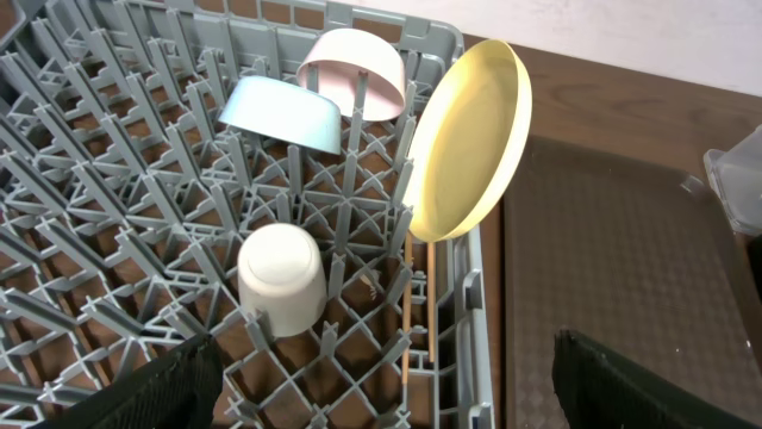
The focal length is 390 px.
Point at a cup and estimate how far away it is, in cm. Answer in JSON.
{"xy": [282, 280], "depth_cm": 26.3}
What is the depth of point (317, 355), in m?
0.345
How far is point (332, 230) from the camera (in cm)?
39.7
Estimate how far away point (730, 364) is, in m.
0.402
